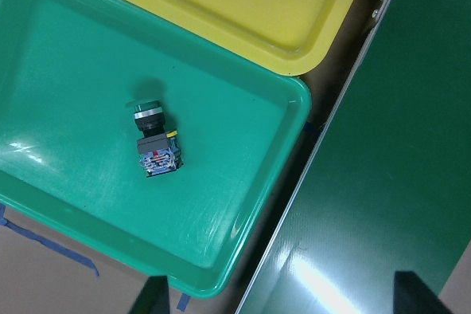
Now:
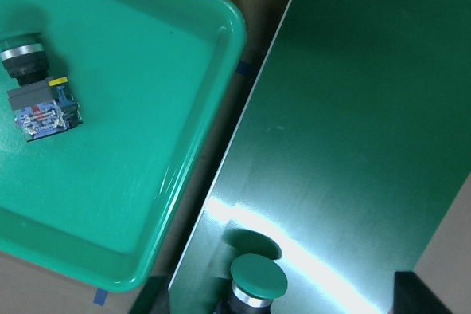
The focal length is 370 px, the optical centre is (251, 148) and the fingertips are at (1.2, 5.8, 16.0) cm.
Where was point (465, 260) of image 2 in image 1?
out of view
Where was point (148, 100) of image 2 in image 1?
[233, 148]
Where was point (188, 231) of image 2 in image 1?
[257, 258]
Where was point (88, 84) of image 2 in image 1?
[190, 136]
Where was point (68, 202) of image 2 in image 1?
[167, 224]
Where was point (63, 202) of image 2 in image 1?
[163, 225]
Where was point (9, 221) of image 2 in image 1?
[123, 237]
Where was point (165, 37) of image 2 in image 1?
[248, 103]
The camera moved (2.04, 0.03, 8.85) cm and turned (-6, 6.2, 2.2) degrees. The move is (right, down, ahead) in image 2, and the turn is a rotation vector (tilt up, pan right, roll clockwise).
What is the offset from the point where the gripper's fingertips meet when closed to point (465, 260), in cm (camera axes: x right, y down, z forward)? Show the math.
Same point in image 1: out of view, so can't triangulate
Depth ~ 33.1 cm
Right of the camera = (x - centre x) * depth / focal length = (465 - 251) * 33.1 / 370 = 19.1 cm
Down from the camera = (y - centre y) * depth / focal length = (260 - 148) * 33.1 / 370 = 10.0 cm
Offset = (right, down, depth) - fingertips = (19.1, 10.0, 33.1) - (1.2, 5.8, 16.0) = (17.9, 4.2, 17.1) cm
Between the fingers? no
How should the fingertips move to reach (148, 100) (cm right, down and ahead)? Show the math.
Same point in image 1: (233, 148)
Lens distortion: small
Without the rotation = (233, 148) rotated by (6, -6.2, -2.2) degrees = (192, 110)
Shift in x = 192 - 148 = 44 px
Pixels from centre = 192 - 251 = -59 px
Depth = (focal length * move right - pixels from centre * move ahead) / shift = (370 * 2.04 - (-59) * 8.85) / 44 = (754.8 - (-522.15)) / 44 = 1276.95 / 44 = 29.0 cm
Right of the camera = (x - centre x) * depth / focal length = (148 - 251) * 29.0 / 370 = -8.1 cm
Down from the camera = (y - centre y) * depth / focal length = (100 - 148) * 29.0 / 370 = -3.8 cm
Offset = (right, down, depth) - fingertips = (-8.1, -3.8, 29.0) - (1.2, 5.8, 16.0) = (-9.3, -9.6, 13.0) cm
Between the fingers? no
